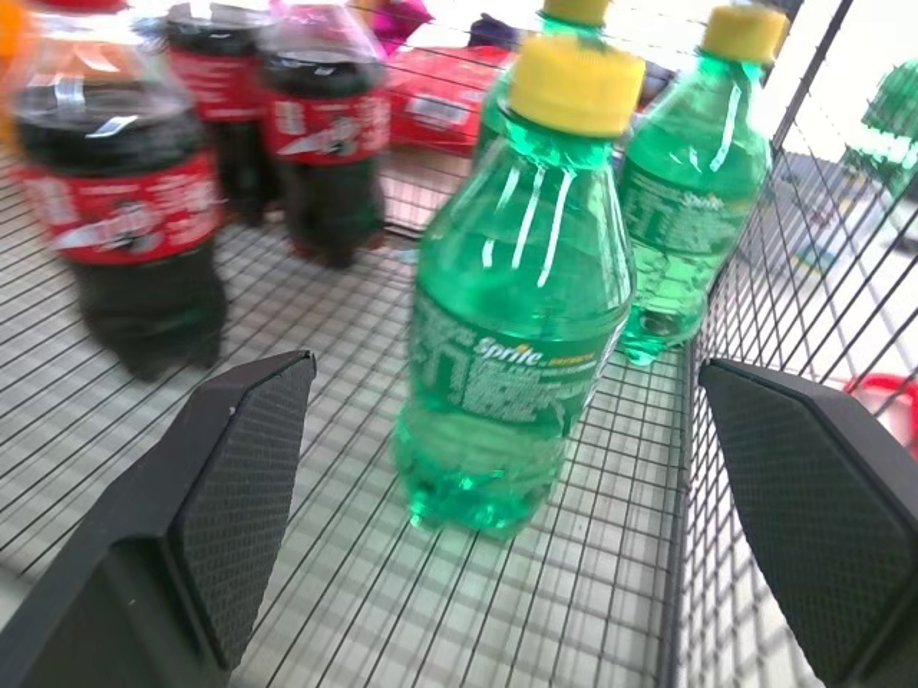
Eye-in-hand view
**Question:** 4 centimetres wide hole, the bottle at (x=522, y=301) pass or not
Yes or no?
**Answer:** No

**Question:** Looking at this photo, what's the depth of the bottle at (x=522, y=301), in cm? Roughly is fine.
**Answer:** Close to 14 centimetres.

